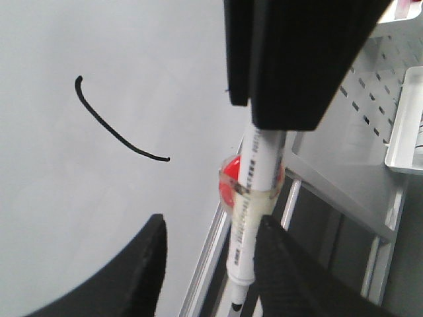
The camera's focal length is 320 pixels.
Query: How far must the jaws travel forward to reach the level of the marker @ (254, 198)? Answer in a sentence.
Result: The approach-axis offset between the TCP and the marker @ (254, 198) is 6 mm.
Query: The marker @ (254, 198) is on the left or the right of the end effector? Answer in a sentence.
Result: With the gripper as reference, the marker @ (254, 198) sits to the right.
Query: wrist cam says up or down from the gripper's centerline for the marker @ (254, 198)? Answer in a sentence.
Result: The gripper, to aim squarely at the marker @ (254, 198), must move in the image up.
